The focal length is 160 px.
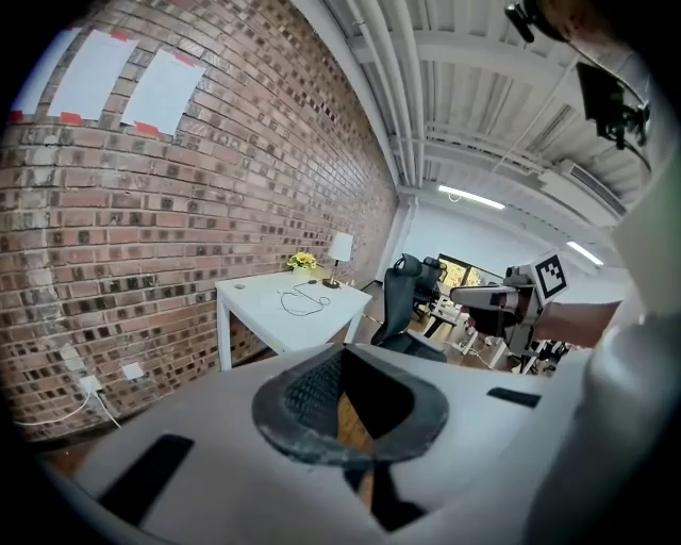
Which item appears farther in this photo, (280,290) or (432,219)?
(432,219)

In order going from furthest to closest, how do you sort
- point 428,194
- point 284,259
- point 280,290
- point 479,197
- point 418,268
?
point 428,194 → point 479,197 → point 418,268 → point 284,259 → point 280,290

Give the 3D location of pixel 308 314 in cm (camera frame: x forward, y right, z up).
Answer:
(69.0, -14.7, -21.1)

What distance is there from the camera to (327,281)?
112.6 centimetres

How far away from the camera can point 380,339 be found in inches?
44.78

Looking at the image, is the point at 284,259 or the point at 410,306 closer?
the point at 284,259

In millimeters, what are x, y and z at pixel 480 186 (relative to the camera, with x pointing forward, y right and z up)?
(2464, 2863, 1657)

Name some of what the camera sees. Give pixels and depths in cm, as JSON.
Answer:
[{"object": "lamp", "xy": [341, 250], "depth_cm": 104.1}]

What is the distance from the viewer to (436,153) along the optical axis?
189.1cm

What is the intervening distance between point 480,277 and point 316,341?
183.90 inches

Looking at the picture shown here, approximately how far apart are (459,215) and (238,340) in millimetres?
4813

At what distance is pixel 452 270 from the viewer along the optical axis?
11.984ft

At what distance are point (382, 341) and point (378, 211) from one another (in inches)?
86.10

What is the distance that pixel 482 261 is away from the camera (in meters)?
3.30

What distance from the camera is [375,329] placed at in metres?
2.12

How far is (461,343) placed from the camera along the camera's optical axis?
6.894ft

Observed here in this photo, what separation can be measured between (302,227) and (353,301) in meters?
0.65

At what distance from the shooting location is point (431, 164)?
2683 mm
